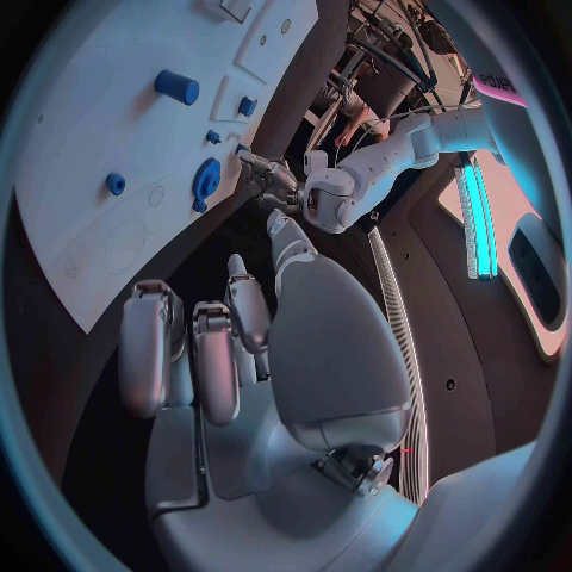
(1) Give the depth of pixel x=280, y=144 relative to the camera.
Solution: roughly 51.5 cm
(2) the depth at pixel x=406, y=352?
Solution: roughly 116.2 cm
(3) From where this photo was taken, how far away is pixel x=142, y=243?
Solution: roughly 16.3 cm
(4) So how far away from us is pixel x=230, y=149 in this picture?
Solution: roughly 24.7 cm
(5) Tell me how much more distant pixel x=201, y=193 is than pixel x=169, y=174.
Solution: roughly 7.5 cm
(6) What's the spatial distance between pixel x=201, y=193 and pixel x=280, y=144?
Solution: roughly 43.9 cm
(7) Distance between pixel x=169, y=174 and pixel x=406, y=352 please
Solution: roughly 173.8 cm
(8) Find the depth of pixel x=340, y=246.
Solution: roughly 180.5 cm
